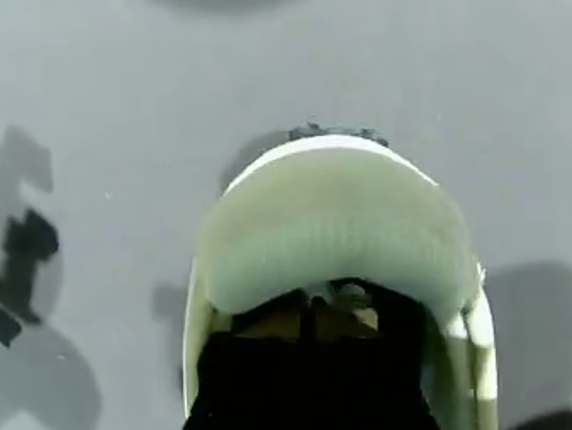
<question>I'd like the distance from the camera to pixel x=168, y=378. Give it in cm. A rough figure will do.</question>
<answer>16</answer>
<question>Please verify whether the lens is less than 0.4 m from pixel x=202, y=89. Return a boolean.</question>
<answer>true</answer>
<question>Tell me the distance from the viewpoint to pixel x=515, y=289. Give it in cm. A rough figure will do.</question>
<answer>16</answer>
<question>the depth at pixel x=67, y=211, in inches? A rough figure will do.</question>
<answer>7</answer>
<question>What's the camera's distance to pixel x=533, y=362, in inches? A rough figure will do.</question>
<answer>6</answer>
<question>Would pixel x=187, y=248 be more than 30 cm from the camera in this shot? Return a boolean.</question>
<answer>false</answer>
